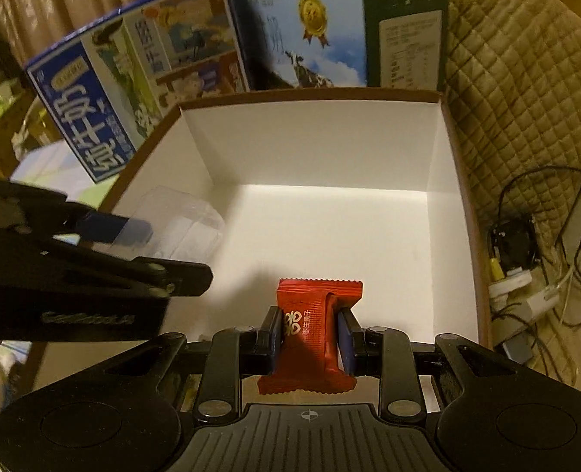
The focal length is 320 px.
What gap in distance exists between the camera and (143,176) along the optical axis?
25.5 cm

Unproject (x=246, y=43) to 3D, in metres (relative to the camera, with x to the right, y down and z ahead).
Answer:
(-0.068, -0.282, 0.412)

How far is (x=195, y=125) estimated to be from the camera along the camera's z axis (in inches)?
12.07

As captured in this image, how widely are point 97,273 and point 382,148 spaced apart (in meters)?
0.260

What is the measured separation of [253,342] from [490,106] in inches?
18.98

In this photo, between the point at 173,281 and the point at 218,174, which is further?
the point at 218,174

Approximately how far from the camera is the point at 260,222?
0.332 m

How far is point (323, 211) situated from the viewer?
0.327m

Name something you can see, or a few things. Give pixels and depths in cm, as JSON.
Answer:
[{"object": "white-lined box", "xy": [310, 146], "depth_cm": 30.5}, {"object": "red candy packet", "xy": [310, 336], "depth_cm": 13.2}]

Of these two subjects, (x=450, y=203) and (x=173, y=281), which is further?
(x=450, y=203)

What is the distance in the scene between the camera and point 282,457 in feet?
0.148

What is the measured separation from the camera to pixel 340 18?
23.9 cm

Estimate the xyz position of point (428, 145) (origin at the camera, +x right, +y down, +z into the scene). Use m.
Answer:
(0.126, -0.084, 0.271)

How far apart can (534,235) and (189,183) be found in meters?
0.674

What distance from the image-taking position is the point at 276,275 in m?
0.291

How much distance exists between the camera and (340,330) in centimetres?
12.7

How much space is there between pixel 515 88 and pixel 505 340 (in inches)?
16.46

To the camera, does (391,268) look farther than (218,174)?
No
